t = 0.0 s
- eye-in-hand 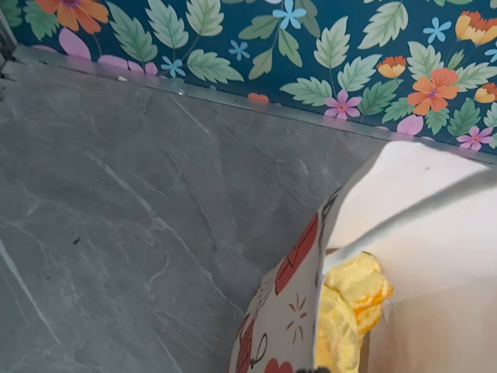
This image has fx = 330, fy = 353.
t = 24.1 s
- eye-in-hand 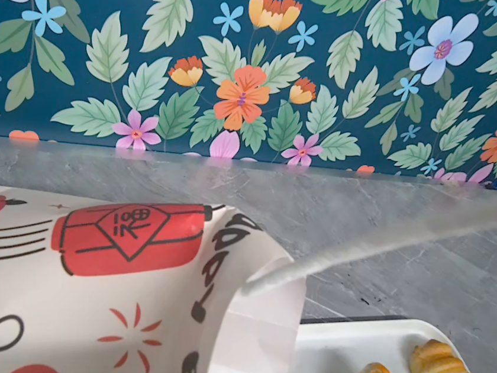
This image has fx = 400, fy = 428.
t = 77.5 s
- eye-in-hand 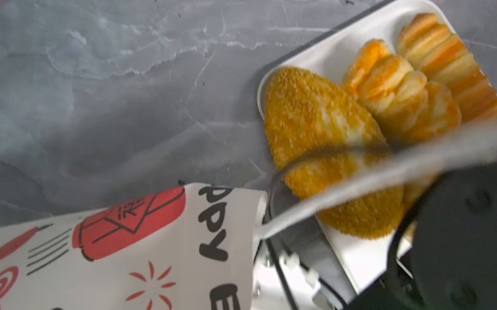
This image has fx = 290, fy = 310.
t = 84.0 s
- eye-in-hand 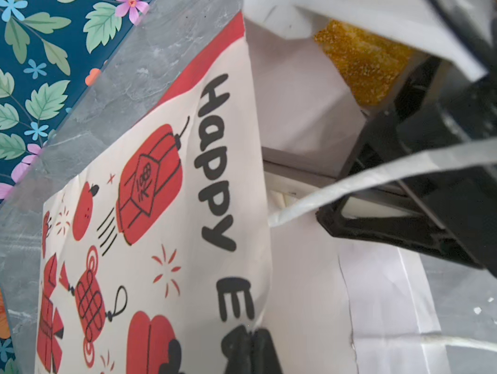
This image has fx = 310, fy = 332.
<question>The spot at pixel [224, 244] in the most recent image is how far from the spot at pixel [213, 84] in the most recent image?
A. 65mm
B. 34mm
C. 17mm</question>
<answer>A. 65mm</answer>
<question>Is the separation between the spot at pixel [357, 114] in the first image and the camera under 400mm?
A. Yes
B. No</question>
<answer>B. No</answer>
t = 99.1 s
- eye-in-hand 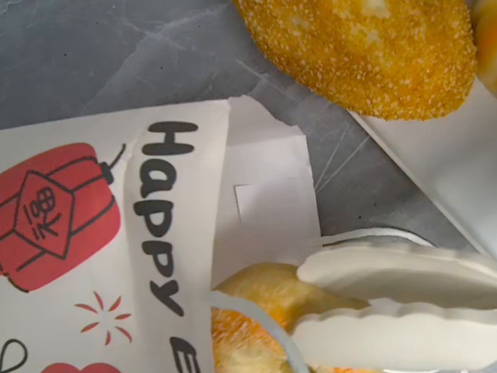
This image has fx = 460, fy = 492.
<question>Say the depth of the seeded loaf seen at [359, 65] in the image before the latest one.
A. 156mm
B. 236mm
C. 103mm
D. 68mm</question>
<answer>B. 236mm</answer>
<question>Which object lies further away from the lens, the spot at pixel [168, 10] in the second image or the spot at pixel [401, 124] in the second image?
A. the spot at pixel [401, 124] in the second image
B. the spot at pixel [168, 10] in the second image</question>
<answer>A. the spot at pixel [401, 124] in the second image</answer>
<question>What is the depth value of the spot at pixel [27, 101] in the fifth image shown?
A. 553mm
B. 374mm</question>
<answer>B. 374mm</answer>
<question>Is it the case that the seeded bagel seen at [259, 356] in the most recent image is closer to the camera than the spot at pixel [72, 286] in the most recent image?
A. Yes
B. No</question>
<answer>B. No</answer>
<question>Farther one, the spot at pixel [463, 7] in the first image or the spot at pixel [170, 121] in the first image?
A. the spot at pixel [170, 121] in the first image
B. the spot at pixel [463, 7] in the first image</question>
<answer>A. the spot at pixel [170, 121] in the first image</answer>
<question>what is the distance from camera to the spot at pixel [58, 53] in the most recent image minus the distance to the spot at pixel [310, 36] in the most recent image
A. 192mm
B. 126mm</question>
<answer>B. 126mm</answer>
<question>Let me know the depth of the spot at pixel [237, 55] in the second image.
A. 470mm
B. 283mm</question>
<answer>A. 470mm</answer>
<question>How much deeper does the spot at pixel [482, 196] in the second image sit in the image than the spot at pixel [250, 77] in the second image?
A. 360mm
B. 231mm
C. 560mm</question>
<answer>B. 231mm</answer>
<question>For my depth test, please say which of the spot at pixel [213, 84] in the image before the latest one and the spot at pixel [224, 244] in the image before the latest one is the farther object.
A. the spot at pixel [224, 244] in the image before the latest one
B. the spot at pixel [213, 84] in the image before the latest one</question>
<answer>B. the spot at pixel [213, 84] in the image before the latest one</answer>
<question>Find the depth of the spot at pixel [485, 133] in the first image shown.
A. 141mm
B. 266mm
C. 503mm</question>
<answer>C. 503mm</answer>
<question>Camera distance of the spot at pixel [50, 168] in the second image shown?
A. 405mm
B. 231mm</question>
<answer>A. 405mm</answer>
